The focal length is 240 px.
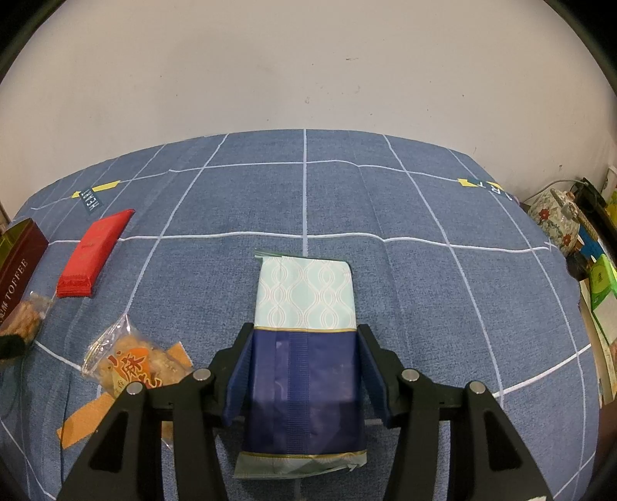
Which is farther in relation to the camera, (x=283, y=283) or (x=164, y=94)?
(x=164, y=94)

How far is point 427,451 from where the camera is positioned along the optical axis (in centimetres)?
4.1

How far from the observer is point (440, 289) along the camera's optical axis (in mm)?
145

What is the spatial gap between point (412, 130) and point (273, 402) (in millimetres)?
412

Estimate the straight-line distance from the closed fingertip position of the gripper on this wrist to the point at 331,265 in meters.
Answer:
0.040

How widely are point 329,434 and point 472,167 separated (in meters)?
0.406

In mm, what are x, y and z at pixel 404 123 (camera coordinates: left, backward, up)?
(-163, -312, 233)

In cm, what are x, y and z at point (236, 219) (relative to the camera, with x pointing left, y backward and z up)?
(5.7, -18.9, 3.8)

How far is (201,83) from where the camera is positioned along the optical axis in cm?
26.6

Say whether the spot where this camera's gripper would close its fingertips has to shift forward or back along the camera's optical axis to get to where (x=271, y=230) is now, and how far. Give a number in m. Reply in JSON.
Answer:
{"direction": "forward", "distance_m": 0.051}

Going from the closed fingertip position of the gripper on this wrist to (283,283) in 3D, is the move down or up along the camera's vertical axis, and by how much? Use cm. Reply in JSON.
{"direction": "up", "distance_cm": 2.7}

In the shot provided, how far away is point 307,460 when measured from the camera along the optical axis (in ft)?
0.233

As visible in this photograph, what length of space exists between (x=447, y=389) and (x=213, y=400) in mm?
84

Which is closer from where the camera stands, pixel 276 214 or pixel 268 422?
pixel 268 422

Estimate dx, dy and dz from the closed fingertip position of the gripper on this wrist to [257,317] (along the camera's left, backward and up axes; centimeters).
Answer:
(2.5, 1.7, 1.1)

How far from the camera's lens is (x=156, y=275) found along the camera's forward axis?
151 millimetres

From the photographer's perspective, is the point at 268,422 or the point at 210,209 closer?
the point at 268,422

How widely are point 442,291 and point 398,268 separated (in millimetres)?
36

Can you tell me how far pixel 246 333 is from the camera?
104mm

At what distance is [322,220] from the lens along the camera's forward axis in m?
0.188

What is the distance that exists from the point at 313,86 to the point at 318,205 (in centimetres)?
23.1

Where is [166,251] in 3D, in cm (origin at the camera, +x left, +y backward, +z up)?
(11.1, -16.6, 1.1)

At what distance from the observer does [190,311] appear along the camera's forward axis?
0.439 feet

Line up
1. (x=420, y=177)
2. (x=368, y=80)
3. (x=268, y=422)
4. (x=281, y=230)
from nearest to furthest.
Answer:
(x=268, y=422) < (x=281, y=230) < (x=420, y=177) < (x=368, y=80)

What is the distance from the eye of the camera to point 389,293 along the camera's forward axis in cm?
14.3

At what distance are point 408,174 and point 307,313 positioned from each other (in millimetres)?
225

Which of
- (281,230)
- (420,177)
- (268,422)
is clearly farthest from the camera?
(420,177)
